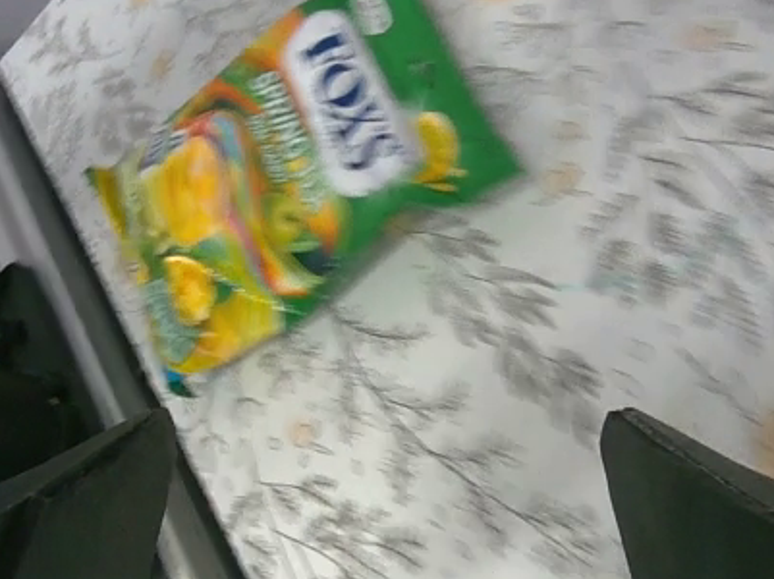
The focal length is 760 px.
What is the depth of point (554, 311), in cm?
25.7
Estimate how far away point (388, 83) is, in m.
0.29
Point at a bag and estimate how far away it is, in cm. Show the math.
Pixel: (348, 122)
Opposite edges: (134, 268), (448, 54)
Size in pixels = sqrt((448 - 134)^2 + (268 - 54)^2) = 380 px
Real size ≈ 15.3 cm
Depth = focal length * real size / size in pixels = 760 * 15.3 / 380 = 30.6 cm
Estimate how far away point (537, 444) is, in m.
0.25
